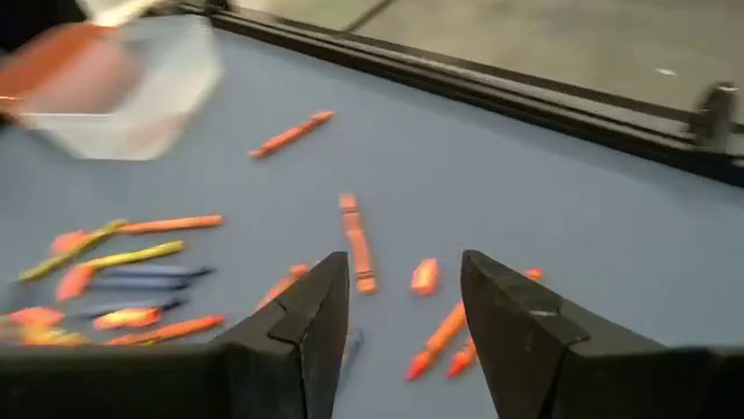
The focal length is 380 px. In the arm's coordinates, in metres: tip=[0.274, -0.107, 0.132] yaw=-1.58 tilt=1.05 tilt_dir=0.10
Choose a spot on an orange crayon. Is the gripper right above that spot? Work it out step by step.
Orange crayon: at (458, 364)
Going straight down, the gripper lands at: (433, 394)
Error right in the picture ≈ 0.017 m
Error up in the picture ≈ 0.014 m
Picture right, in the arm's axes = (cos(yaw), sin(yaw)) = (cos(-1.58), sin(-1.58)) = (-0.009, -1.000)
Picture up, in the arm's axes = (-sin(yaw), cos(yaw)) = (1.000, -0.009)
Move = error right × picture right + error up × picture up = 0.017 × (-0.009, -1.000) + 0.014 × (1.000, -0.009) = (0.014, -0.017) m
New position = tip + move = (0.274, -0.107) + (0.014, -0.017) = (0.288, -0.124) m
Distance to move = √(0.014² + (-0.017)²) = 0.022 m
Lined up (within 0.02 m)? 0.022 ≥ 0.02, so no
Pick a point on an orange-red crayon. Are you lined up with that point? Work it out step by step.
Orange-red crayon: at (321, 116)
Going straight down, the gripper lands at: (433, 394)
Error right in the picture ≈ -0.087 m
Error up in the picture ≈ 0.263 m
Picture right, in the arm's axes = (cos(yaw), sin(yaw)) = (cos(-1.58), sin(-1.58)) = (-0.009, -1.000)
Picture up, in the arm's axes = (-sin(yaw), cos(yaw)) = (1.000, -0.009)
Move = error right × picture right + error up × picture up = -0.087 × (-0.009, -1.000) + 0.263 × (1.000, -0.009) = (0.264, 0.085) m
New position = tip + move = (0.274, -0.107) + (0.264, 0.085) = (0.538, -0.022) m
Distance to move = √(0.264² + 0.085²) = 0.277 m
Lined up (within 0.02 m)? 0.277 ≥ 0.02, so no
